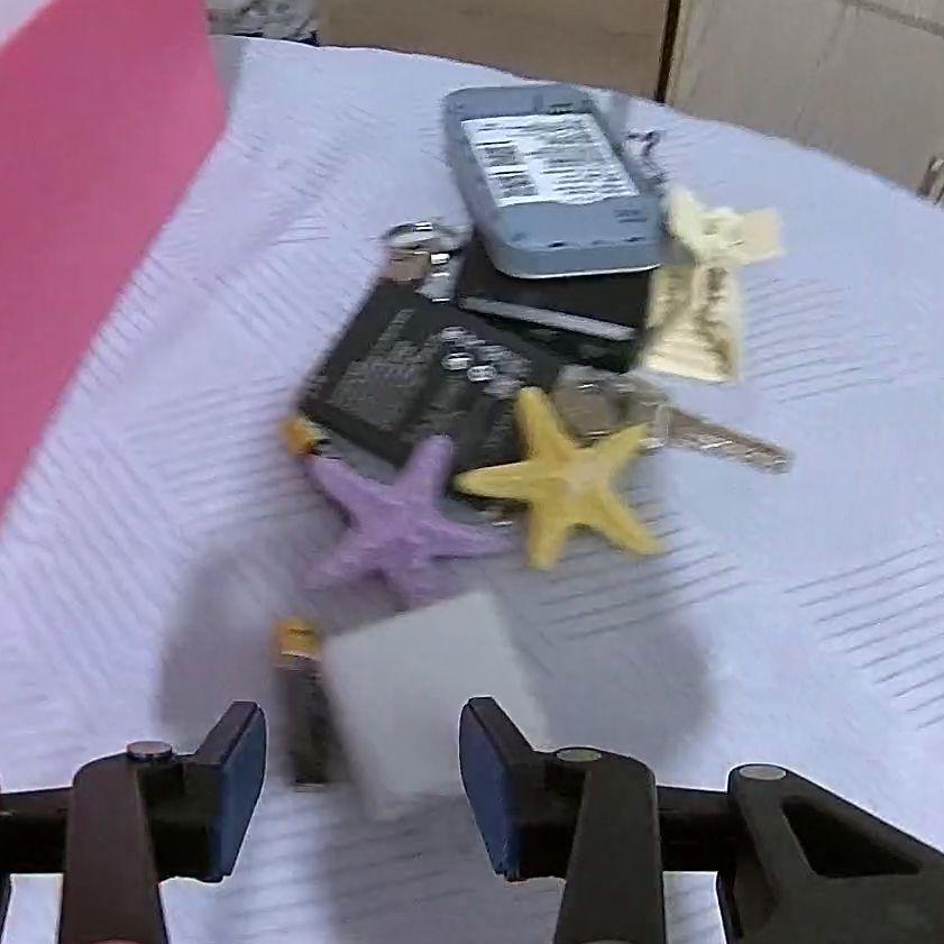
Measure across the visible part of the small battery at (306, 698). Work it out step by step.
Physical size ≈ 4.2 cm
Opposite edges: (297, 619), (317, 786)
Size in pixels = √((317 − 297)² + (786 − 619)²) = 168 px
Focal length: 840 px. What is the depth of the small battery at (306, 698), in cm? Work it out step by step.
Distance = focal length × physical size / size in pixels = 840 × 4.2 / 168 = 21.0 cm
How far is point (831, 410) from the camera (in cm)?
23.4
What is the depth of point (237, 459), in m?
0.24
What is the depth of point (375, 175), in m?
0.30
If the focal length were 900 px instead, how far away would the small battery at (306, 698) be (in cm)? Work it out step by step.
Distance = focal length × physical size / size in pixels = 900 × 4.2 / 168 = 22.5 cm
